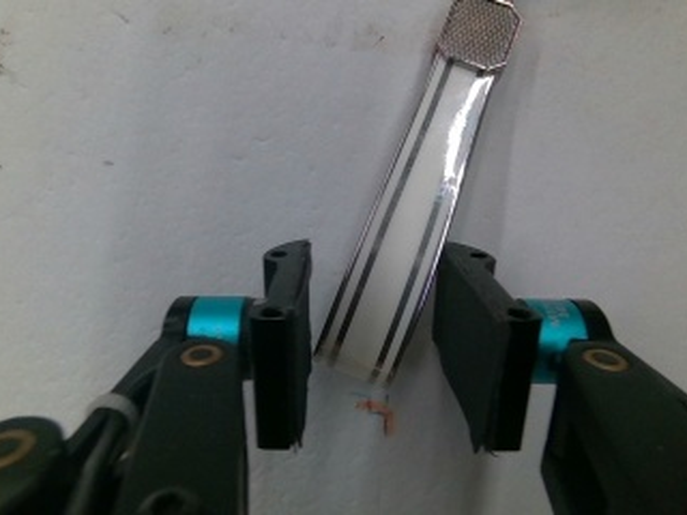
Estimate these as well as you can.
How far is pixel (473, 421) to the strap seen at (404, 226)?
A string stretched from pixel (473, 421) to the strap seen at (404, 226) would measure 49 mm.

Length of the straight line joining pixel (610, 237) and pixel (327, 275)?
Measured point to point, pixel (610, 237) and pixel (327, 275) are 69 mm apart.

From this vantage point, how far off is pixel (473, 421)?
Judging by eye, pixel (473, 421) is 81 mm from the camera.

